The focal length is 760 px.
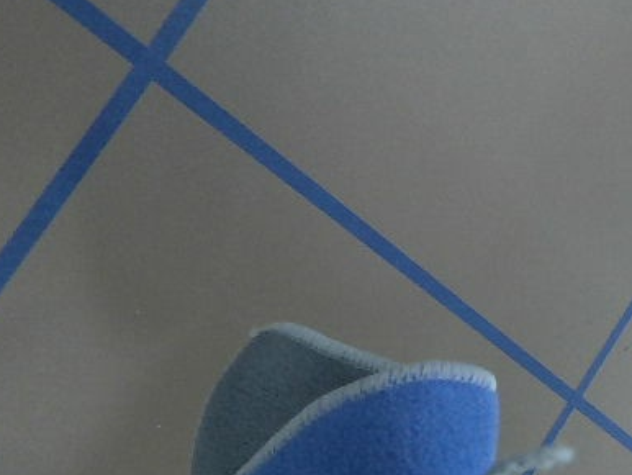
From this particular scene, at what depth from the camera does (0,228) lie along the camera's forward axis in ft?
1.143

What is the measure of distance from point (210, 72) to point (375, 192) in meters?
0.115

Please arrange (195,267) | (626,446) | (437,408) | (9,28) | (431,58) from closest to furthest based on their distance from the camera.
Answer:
(437,408)
(9,28)
(195,267)
(431,58)
(626,446)

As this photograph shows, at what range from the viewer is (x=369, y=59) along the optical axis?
41.3cm

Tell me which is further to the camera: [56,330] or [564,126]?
[564,126]

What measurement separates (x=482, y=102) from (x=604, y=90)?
4.16 inches

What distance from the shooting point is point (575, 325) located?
543mm

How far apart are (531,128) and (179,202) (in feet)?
0.755

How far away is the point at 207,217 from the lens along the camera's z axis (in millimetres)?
391

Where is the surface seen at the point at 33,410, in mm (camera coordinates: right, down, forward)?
(-133, 82, 374)

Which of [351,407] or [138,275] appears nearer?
[351,407]

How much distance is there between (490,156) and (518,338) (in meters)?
0.135

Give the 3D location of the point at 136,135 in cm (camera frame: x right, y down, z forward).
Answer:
(-8.2, -4.7, 36.6)

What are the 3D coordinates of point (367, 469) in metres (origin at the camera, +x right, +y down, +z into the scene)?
(0.010, 0.045, 0.147)

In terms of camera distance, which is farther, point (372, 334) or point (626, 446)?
point (626, 446)

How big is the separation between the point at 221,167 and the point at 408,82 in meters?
0.118

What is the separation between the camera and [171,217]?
1.255ft

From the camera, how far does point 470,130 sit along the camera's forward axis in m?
0.456

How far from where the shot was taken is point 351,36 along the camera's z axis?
0.404m

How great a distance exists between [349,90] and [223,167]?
0.080 metres

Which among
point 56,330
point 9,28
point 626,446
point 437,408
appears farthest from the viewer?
point 626,446

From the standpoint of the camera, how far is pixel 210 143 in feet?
1.256

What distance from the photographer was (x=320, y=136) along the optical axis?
41.0 centimetres
